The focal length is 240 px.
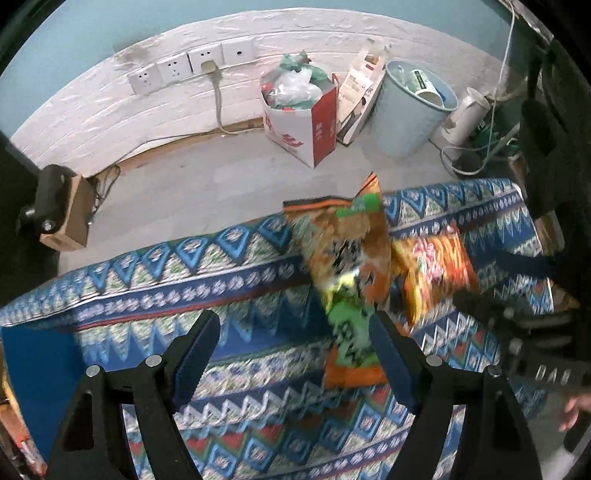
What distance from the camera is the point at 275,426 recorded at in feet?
0.520

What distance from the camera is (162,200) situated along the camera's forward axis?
0.621 metres

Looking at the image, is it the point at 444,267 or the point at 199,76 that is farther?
the point at 199,76

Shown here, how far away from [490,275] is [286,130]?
0.510m

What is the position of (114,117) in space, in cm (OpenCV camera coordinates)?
(-53.0, -37.1, 46.3)

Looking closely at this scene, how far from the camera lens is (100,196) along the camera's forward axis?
0.613m

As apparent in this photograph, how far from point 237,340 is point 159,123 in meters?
0.702

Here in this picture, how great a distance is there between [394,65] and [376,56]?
0.069 m

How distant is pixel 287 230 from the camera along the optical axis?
193 mm

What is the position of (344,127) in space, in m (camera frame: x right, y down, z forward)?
(0.148, -0.343, 0.644)

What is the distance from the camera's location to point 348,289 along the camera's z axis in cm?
14.3

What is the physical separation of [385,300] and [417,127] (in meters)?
0.633

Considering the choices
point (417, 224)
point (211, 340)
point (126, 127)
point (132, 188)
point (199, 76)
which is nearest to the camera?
point (211, 340)

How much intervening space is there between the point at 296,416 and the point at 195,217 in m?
0.568

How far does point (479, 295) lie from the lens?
0.354 feet

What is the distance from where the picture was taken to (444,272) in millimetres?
169

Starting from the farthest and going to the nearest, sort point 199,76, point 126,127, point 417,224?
1. point 126,127
2. point 199,76
3. point 417,224

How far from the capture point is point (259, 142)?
700 millimetres

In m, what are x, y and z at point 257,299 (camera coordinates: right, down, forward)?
(-0.031, 0.049, 0.188)

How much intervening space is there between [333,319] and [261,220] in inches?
4.11

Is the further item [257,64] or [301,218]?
[257,64]

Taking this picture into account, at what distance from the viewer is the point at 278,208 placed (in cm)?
62.8

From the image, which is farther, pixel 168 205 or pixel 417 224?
pixel 168 205
